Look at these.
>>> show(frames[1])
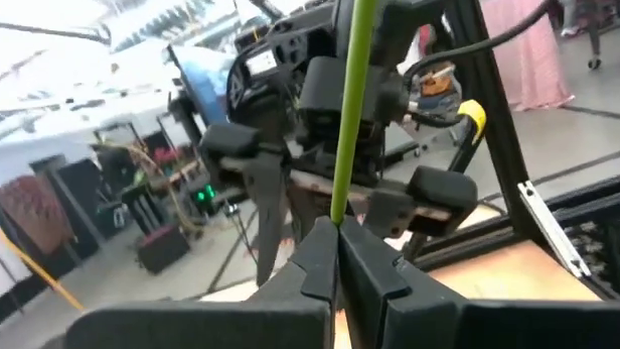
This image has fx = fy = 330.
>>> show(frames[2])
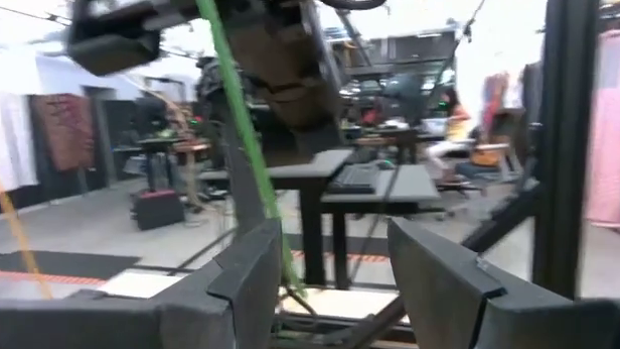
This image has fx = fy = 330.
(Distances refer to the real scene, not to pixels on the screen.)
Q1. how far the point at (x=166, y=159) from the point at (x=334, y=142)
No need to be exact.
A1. About 4.4 m.

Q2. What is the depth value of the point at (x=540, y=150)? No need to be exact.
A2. About 0.3 m.

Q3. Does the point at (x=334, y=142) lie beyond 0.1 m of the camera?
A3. Yes.

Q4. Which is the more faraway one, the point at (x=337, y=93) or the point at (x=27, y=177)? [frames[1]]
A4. The point at (x=27, y=177).

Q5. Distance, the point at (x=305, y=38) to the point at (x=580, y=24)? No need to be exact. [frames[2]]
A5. About 0.3 m.

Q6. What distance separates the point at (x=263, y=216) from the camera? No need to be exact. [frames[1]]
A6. About 0.2 m.

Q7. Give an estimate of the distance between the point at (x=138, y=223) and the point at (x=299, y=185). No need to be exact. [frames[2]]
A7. About 3.2 m.

